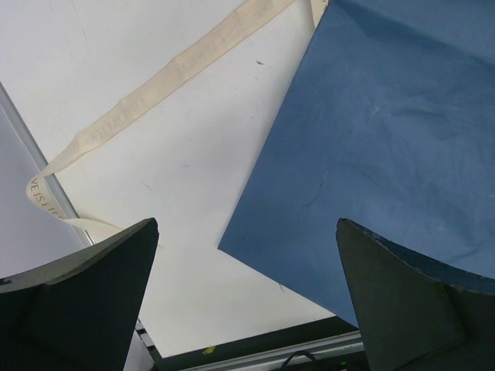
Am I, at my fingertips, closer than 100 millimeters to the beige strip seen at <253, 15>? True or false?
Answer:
False
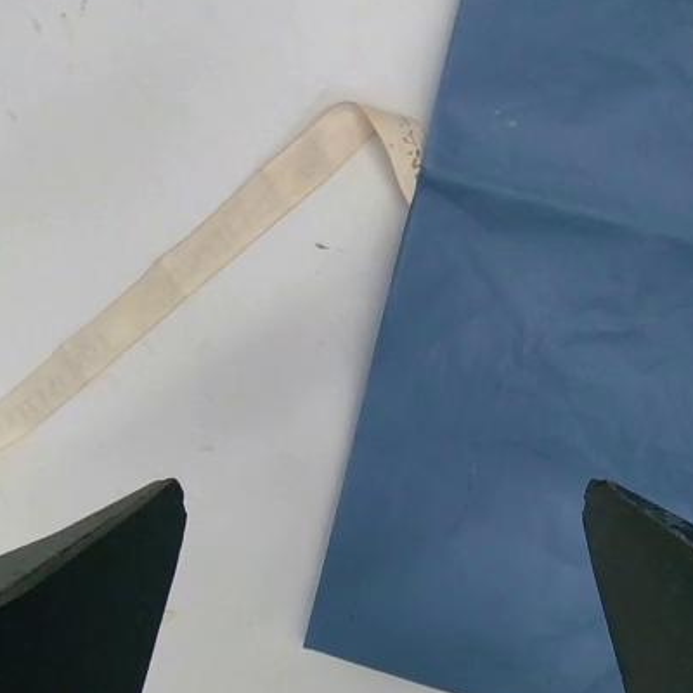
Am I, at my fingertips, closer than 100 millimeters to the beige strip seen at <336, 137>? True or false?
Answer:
False
